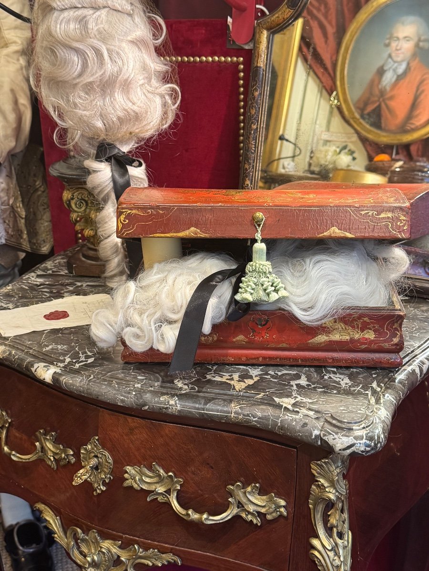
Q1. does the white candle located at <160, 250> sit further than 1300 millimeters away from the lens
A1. nope

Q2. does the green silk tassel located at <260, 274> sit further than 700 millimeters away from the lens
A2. yep

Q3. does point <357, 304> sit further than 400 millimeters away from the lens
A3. yep

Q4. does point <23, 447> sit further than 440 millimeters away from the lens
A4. yep

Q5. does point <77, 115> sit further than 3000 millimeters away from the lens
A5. nope

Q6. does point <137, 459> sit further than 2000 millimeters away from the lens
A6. nope

